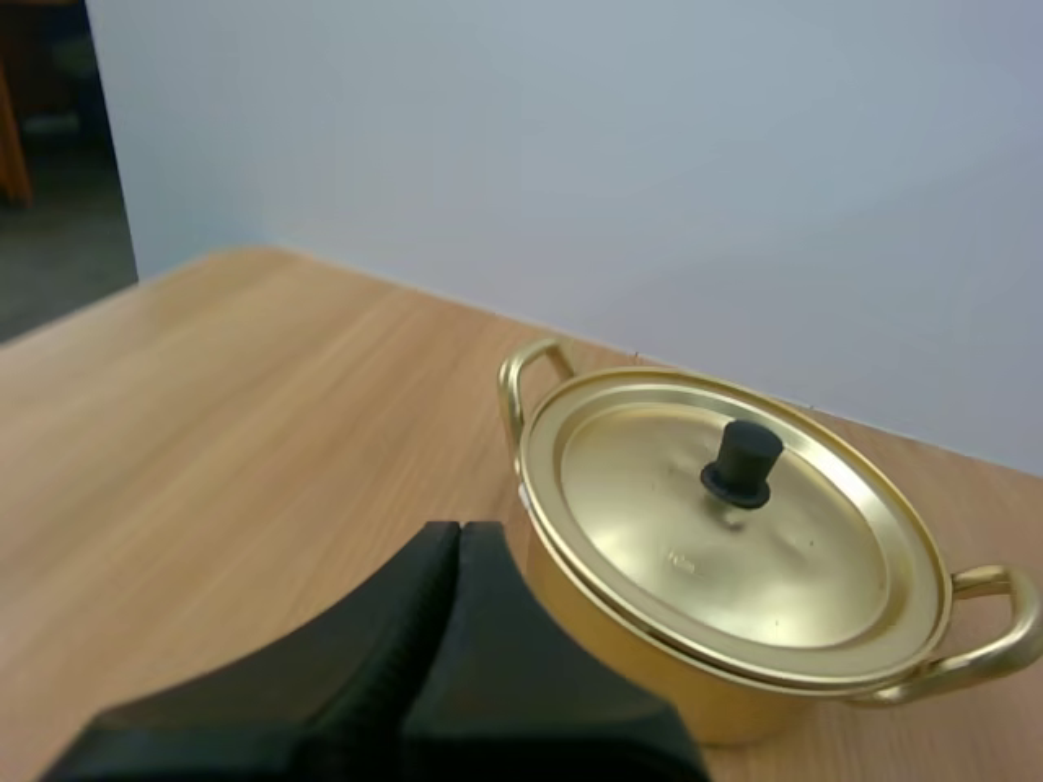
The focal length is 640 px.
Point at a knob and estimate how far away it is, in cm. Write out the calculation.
Location: (743, 463)
Edges: (727, 504), (758, 423)
Size in pixels = √((758 - 727)² + (504 - 423)²) = 87 px
True size ≈ 3.3 cm
Depth = focal length · true size / size in pixels = 640 · 3.3 / 87 = 24.3 cm
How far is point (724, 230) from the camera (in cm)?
43.3
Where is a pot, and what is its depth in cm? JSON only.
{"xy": [685, 685], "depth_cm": 20.5}
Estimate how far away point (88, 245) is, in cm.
237.7
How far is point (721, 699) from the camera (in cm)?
20.8
